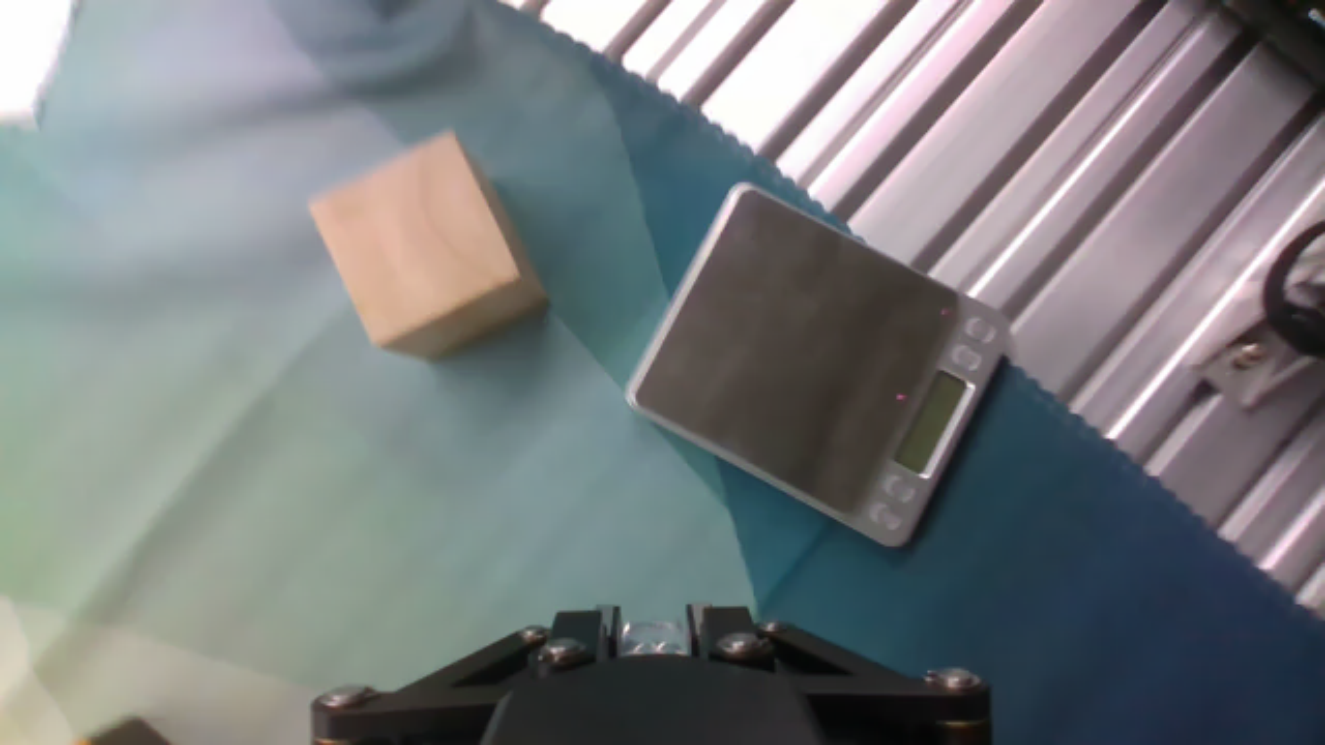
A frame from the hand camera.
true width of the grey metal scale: 126 mm
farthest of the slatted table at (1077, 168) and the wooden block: the slatted table
